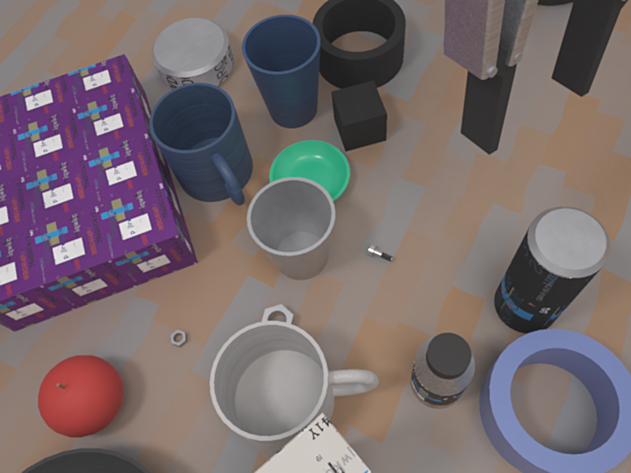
Of the two, the bowl located at x=313, y=165 and the can located at x=550, y=268, which is closest to the camera?
The can

Tell me the distance from the viewpoint to the cup located at x=281, y=54. Answer in inches.
Approximately 23.3 inches

closer one? pixel x=71, y=367 / pixel x=248, y=49
Pixel x=71, y=367

How far away does pixel x=9, y=288 sit from the point where this was shot? Answer in inches.
Approximately 19.4 inches

What's the range from the camera to pixel x=50, y=281? Answer in inches.
Approximately 19.4 inches

Give me the depth of pixel x=450, y=127. Answer in inches.
Approximately 23.5 inches

What's the depth of pixel x=509, y=252 in this frame? Answer in inches.
Approximately 21.0 inches

